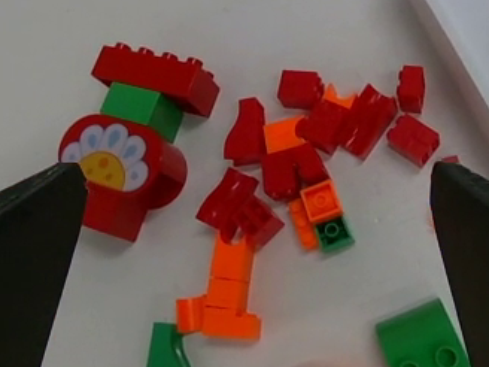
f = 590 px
Scanning the image like a line of English text, which would you come to first, the tiny green lego at (422, 348) or the small green brick at (333, 233)? -> the small green brick
Is a rightward move in the image the correct choice for getting from the tiny green lego at (422, 348) to the small green brick at (333, 233)? -> no
